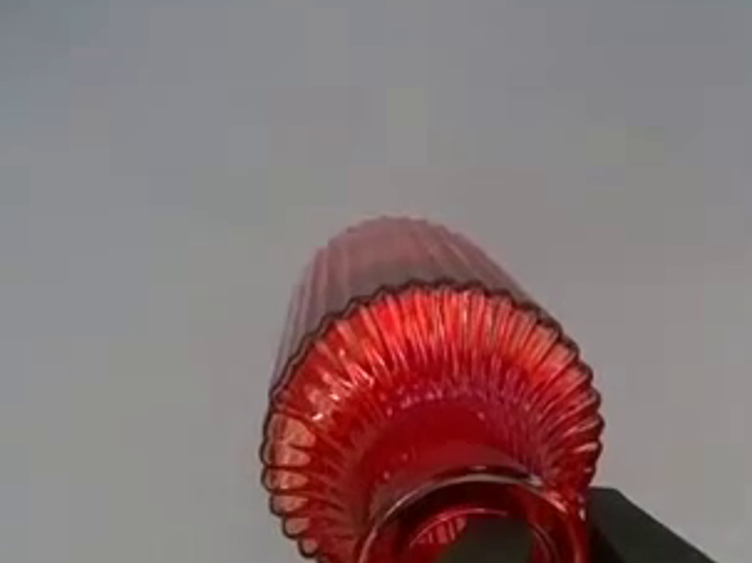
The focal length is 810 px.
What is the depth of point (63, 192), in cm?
25.3
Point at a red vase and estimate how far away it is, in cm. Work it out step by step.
Pixel: (430, 427)
Edge pixels: (270, 405), (596, 457)
Apparent span = sqrt((596 - 270)**2 + (457 - 405)**2) = 330 px
Real span ~ 4.9 cm
Depth = focal length * real span / apparent span = 810 * 4.9 / 330 = 12.0 cm
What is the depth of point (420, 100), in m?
0.28
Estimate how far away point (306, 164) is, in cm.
27.1
